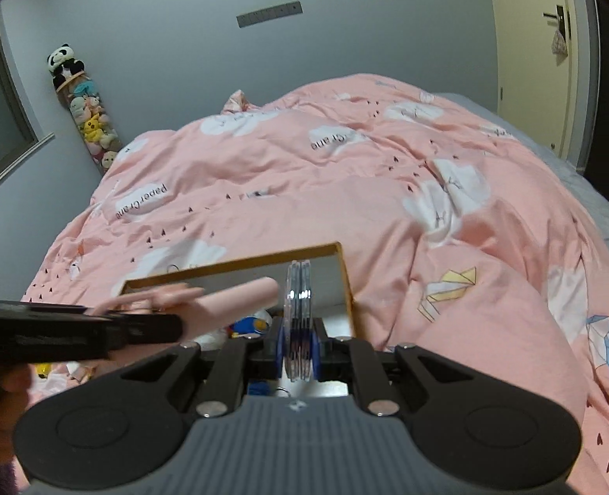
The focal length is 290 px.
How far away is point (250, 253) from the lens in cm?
45.4

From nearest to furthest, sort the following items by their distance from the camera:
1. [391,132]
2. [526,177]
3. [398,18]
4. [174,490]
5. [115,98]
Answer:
1. [174,490]
2. [526,177]
3. [391,132]
4. [398,18]
5. [115,98]

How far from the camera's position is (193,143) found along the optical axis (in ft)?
2.42

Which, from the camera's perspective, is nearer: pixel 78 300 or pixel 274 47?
pixel 78 300

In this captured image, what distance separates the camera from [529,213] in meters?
0.32

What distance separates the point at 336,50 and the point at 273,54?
43.0cm

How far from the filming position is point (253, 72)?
1.73 m

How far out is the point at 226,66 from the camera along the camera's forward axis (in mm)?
1689

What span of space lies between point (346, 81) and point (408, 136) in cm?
61.0

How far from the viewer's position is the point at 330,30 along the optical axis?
1558 mm

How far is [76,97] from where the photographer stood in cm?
146.0

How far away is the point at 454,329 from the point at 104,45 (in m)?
2.52

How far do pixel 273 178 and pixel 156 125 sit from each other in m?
1.79

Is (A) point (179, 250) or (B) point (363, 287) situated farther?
(A) point (179, 250)

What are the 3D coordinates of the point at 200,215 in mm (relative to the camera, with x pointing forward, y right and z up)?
(621, -232, 73)

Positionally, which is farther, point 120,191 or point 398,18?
point 398,18

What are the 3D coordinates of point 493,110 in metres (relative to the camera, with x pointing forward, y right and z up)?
(1.943, 1.649, 1.205)

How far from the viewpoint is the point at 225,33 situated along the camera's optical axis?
1.52 meters

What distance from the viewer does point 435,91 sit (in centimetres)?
186.5

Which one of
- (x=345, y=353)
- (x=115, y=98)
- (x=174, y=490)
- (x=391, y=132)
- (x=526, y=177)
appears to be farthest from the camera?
(x=115, y=98)

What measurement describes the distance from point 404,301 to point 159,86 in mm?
2182

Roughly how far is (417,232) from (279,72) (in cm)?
183.4

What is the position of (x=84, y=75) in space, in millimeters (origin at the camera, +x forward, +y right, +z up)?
(1443, -1661, 1325)
